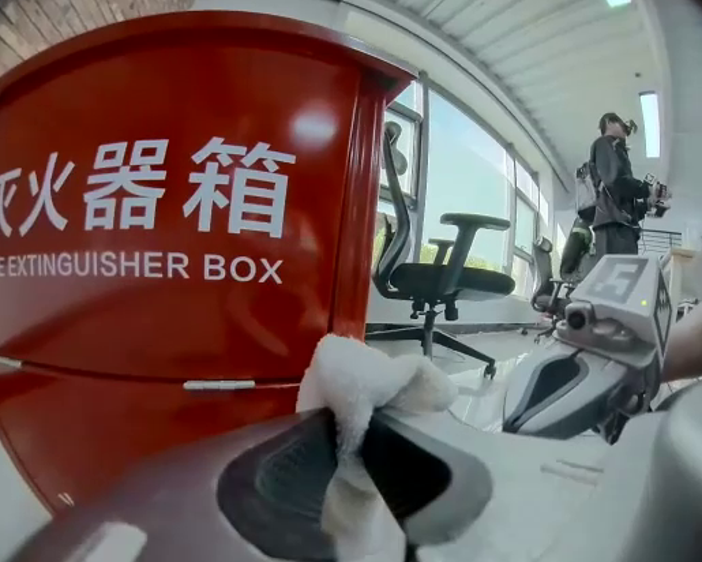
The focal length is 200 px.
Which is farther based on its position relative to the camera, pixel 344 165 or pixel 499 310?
pixel 499 310

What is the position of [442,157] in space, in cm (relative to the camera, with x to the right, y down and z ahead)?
(89.4, -123.6, 183.1)

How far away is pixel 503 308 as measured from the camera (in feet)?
6.293

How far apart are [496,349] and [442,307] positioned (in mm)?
780

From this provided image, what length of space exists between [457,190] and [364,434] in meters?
2.366

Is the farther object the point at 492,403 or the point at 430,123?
the point at 430,123

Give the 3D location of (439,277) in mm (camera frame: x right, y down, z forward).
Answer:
(322, -17, 722)

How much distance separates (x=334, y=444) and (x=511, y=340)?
6.959 feet

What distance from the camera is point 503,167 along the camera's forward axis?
2291 millimetres

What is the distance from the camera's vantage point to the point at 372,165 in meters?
0.108

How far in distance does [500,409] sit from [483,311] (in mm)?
1449

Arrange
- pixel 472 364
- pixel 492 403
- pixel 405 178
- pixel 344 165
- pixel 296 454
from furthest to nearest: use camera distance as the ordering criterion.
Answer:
pixel 405 178, pixel 472 364, pixel 492 403, pixel 344 165, pixel 296 454

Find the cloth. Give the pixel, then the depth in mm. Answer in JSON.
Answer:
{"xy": [363, 386], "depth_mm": 86}

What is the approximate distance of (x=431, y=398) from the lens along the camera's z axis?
0.297 ft

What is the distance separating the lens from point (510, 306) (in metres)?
1.974

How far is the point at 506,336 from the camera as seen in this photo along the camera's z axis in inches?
66.58

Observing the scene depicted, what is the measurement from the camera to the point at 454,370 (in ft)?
2.787

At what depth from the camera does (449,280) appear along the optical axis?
69.0cm
